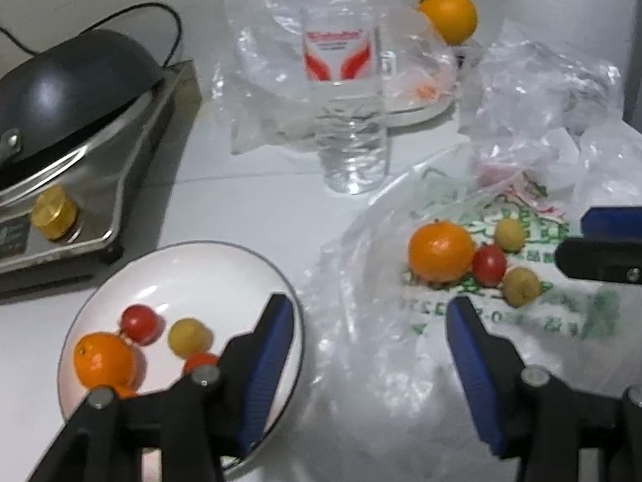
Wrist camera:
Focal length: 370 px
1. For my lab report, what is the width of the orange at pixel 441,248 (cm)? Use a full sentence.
The orange at pixel 441,248 has a width of 4.4cm.
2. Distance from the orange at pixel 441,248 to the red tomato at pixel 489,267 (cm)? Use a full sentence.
A string stretched from the red tomato at pixel 489,267 to the orange at pixel 441,248 would measure 3.8cm.
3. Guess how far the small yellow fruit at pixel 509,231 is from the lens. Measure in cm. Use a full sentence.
The distance between the lens and the small yellow fruit at pixel 509,231 is 26.8cm.
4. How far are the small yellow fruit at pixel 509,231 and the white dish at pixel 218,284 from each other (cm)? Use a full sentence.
The direct distance between the small yellow fruit at pixel 509,231 and the white dish at pixel 218,284 works out to 21.7cm.
